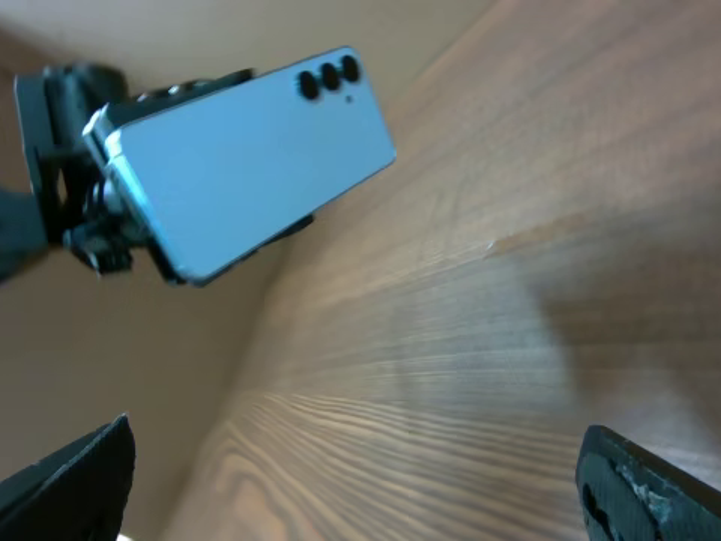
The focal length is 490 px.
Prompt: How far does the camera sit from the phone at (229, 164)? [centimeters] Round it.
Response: The phone at (229, 164) is at a depth of 21 centimeters.

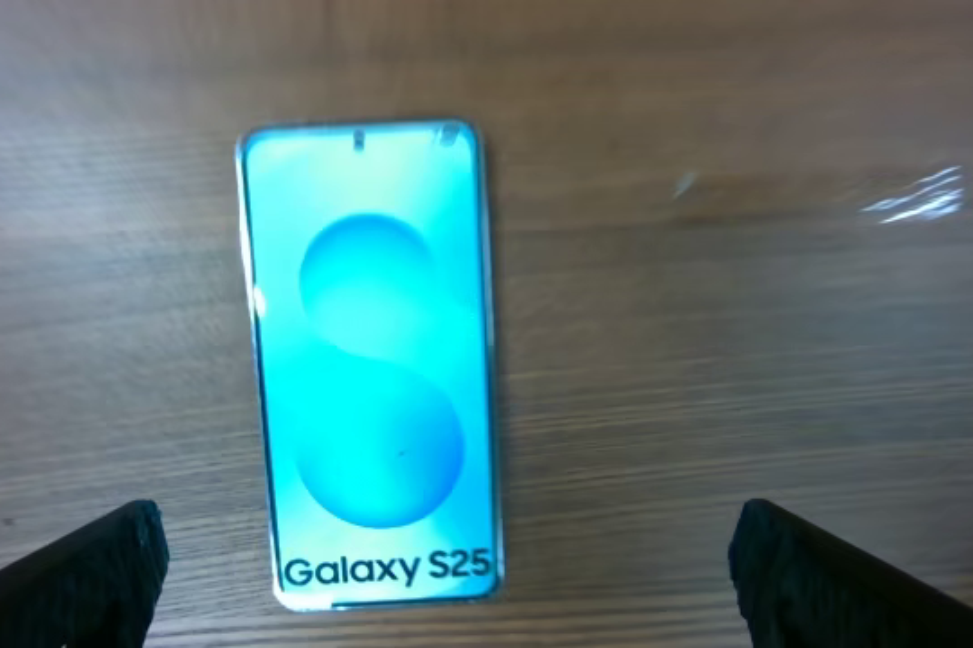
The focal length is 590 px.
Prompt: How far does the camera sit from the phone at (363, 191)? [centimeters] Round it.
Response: The phone at (363, 191) is at a depth of 17 centimeters.

